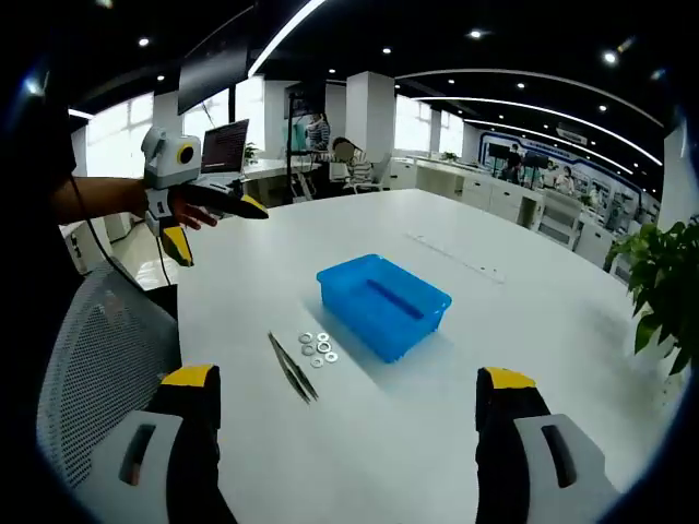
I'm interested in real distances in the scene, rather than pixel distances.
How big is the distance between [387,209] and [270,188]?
2426 mm

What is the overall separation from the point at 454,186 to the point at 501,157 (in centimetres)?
199.3

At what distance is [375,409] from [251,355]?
0.167 m

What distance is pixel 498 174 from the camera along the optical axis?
12.819 feet

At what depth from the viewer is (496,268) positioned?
48.6 cm

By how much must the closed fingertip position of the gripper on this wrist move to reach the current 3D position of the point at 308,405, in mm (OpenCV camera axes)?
(-50, 87, 85)

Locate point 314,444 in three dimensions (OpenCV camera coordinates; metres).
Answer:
(-0.036, 0.172, 0.171)

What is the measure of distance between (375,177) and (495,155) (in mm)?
3444

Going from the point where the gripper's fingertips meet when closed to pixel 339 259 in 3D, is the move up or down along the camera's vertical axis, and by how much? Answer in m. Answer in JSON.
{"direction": "up", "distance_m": 0.077}

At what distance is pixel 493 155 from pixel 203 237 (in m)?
5.283

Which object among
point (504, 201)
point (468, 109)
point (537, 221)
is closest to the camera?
point (537, 221)

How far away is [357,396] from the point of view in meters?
0.224

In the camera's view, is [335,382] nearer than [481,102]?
Yes

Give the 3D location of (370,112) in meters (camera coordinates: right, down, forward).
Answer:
(0.354, -2.815, 3.550)

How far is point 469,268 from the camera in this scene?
48.2 centimetres

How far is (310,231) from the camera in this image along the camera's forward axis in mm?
620

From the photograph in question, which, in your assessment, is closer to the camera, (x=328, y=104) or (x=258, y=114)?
(x=258, y=114)

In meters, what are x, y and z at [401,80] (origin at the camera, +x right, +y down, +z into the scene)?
(1.008, -3.763, 3.457)

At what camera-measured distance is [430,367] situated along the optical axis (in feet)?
0.847

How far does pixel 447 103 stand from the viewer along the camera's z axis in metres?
4.372

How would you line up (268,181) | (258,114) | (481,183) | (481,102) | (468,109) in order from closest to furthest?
(481,183) < (268,181) < (258,114) < (481,102) < (468,109)

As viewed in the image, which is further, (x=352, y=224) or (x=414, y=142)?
(x=414, y=142)

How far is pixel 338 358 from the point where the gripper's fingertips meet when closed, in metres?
0.156

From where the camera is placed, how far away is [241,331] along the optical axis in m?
0.297

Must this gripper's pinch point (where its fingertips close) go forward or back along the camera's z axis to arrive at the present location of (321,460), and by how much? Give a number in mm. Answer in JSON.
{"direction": "forward", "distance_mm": 31}

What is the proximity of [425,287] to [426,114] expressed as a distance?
614.7 centimetres

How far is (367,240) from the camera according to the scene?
22.92 inches
